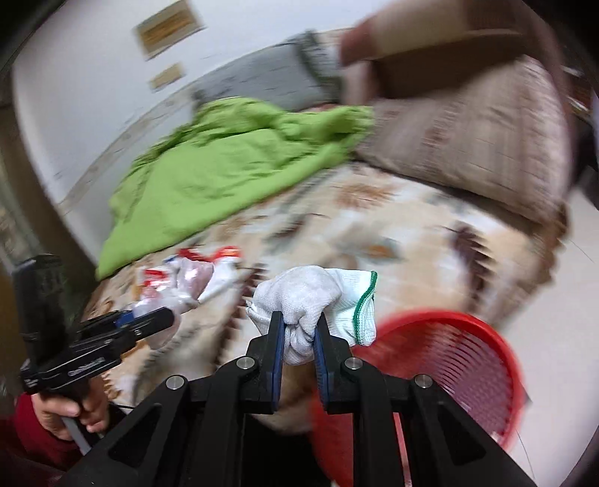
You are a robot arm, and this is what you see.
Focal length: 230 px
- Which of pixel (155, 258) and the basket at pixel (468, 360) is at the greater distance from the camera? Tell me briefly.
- Looks like pixel (155, 258).
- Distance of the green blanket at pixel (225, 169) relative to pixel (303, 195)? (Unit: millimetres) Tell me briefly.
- About 349 mm, straight-line.
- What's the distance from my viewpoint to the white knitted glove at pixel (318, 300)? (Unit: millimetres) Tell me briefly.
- Around 118 mm.
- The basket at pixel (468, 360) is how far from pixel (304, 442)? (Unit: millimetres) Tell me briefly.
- About 211 mm apart.
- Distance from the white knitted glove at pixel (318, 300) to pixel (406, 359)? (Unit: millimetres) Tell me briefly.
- About 203 mm, straight-line.
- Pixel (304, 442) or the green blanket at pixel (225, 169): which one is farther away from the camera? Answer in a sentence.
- It would be the green blanket at pixel (225, 169).
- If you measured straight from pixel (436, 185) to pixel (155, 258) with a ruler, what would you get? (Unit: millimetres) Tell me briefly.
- Best guess: 868 mm.
